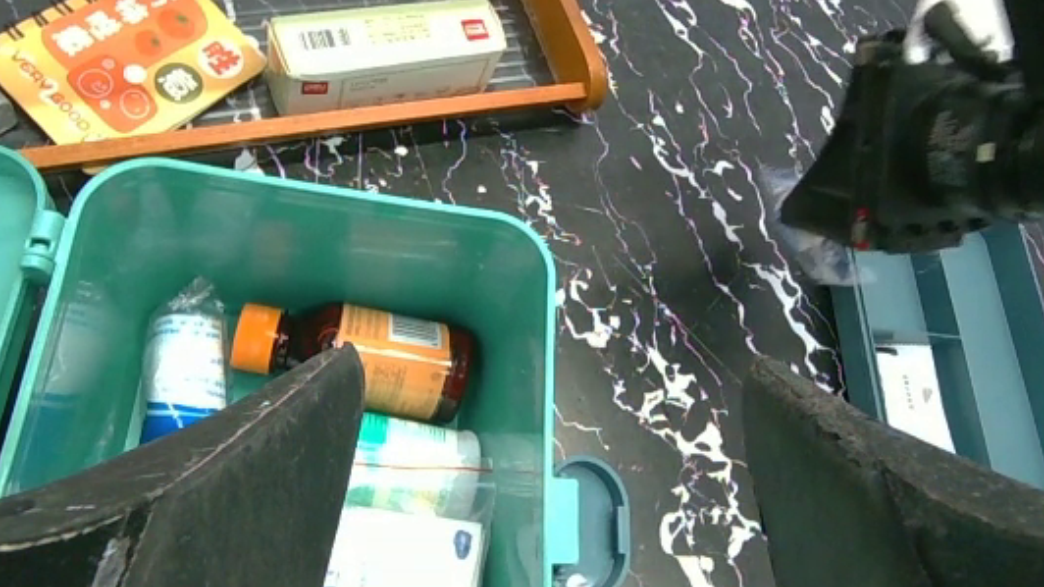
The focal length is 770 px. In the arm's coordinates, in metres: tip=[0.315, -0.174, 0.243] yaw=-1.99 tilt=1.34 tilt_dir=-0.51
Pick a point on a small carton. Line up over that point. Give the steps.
Small carton: at (338, 59)
Spot straight below the gripper: (405, 502)
Gap right in the image ≈ -0.047 m
Gap up in the image ≈ 0.202 m
Image right, in the arm's axes = (cos(yaw), sin(yaw)) = (cos(-1.99), sin(-1.99)) = (-0.407, -0.913)
Image up, in the arm's axes = (-sin(yaw), cos(yaw)) = (0.913, -0.407)
Move = gap right × image right + gap up × image up = -0.047 × (-0.407, -0.913) + 0.202 × (0.913, -0.407) = (0.204, -0.039) m
Goal = tip + move = (0.315, -0.174) + (0.204, -0.039) = (0.519, -0.213) m
Distance to move = √(0.204² + (-0.039)²) = 0.208 m
Lined up before moving (within 0.02 m)? 0.208 ≥ 0.02, so no
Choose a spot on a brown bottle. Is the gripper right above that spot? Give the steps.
Brown bottle: at (417, 360)
Spot straight below the gripper: (405, 502)
Gap right in the image ≈ 0.004 m
Gap up in the image ≈ 0.061 m
Image right, in the arm's axes = (cos(yaw), sin(yaw)) = (cos(-1.99), sin(-1.99)) = (-0.407, -0.913)
Image up, in the arm's axes = (-sin(yaw), cos(yaw)) = (0.913, -0.407)
Move = gap right × image right + gap up × image up = 0.004 × (-0.407, -0.913) + 0.061 × (0.913, -0.407) = (0.054, -0.028) m
Goal = tip + move = (0.315, -0.174) + (0.054, -0.028) = (0.369, -0.202) m
Distance to move = √(0.054² + (-0.028)²) = 0.061 m
Lined up (within 0.02 m)? 0.061 ≥ 0.02, so no
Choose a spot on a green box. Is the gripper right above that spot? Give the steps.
Green box: at (159, 222)
Spot straight below the gripper: (405, 502)
Gap right in the image ≈ -0.098 m
Gap up in the image ≈ 0.088 m
Image right, in the arm's axes = (cos(yaw), sin(yaw)) = (cos(-1.99), sin(-1.99)) = (-0.407, -0.913)
Image up, in the arm's axes = (-sin(yaw), cos(yaw)) = (0.913, -0.407)
Move = gap right × image right + gap up × image up = -0.098 × (-0.407, -0.913) + 0.088 × (0.913, -0.407) = (0.120, 0.054) m
Goal = tip + move = (0.315, -0.174) + (0.120, 0.054) = (0.435, -0.120) m
Distance to move = √(0.120² + 0.054²) = 0.132 m
Lined up (within 0.02 m)? 0.132 ≥ 0.02, so no
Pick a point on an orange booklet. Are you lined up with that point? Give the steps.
Orange booklet: at (136, 53)
Spot straight below the gripper: (405, 502)
Gap right in the image ≈ -0.141 m
Gap up in the image ≈ 0.212 m
Image right, in the arm's axes = (cos(yaw), sin(yaw)) = (cos(-1.99), sin(-1.99)) = (-0.407, -0.913)
Image up, in the arm's axes = (-sin(yaw), cos(yaw)) = (0.913, -0.407)
Move = gap right × image right + gap up × image up = -0.141 × (-0.407, -0.913) + 0.212 × (0.913, -0.407) = (0.251, 0.042) m
Goal = tip + move = (0.315, -0.174) + (0.251, 0.042) = (0.566, -0.132) m
Distance to move = √(0.251² + 0.042²) = 0.254 m
Lined up (within 0.02 m)? 0.254 ≥ 0.02, so no
